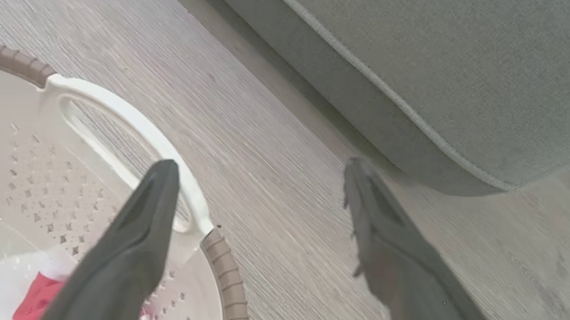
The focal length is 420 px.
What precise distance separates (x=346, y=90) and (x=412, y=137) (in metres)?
0.085

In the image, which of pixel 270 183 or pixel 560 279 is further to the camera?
pixel 560 279

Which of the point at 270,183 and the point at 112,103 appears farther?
the point at 270,183

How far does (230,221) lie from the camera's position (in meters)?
0.395

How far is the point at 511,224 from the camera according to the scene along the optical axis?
60.0cm

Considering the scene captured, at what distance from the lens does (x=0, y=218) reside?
11.35 inches

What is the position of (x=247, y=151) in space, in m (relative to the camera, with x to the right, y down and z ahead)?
(-0.042, -0.010, 0.443)

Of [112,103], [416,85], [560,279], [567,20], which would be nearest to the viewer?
[112,103]

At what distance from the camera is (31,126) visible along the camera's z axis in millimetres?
228

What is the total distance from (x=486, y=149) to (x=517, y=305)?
251 millimetres

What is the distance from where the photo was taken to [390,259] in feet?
0.276

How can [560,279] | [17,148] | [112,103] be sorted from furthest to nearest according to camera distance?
[560,279] → [17,148] → [112,103]

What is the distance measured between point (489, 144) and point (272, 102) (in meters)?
0.238

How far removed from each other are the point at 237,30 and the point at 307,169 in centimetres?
20.9

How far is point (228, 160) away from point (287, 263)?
116mm

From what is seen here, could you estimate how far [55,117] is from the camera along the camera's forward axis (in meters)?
0.219

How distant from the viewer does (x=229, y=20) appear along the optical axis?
53.3cm

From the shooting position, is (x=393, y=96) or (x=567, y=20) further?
(x=393, y=96)

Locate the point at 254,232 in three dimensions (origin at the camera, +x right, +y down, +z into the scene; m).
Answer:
(-0.030, 0.068, 0.402)

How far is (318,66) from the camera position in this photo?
0.452 m

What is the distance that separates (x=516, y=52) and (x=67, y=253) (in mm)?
375

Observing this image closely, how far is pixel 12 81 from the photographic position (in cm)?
20.9

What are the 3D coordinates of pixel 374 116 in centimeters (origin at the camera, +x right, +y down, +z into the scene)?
(9.4, -4.8, 44.7)
